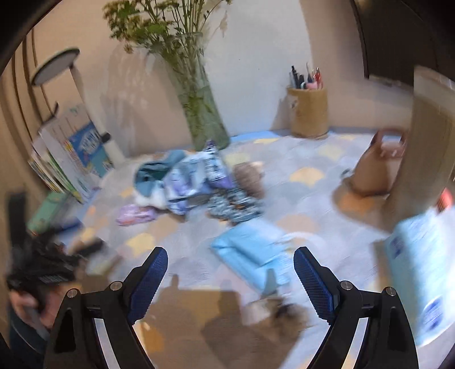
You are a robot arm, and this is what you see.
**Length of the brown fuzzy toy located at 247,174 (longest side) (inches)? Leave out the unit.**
1.8

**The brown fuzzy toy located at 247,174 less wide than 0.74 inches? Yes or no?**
no

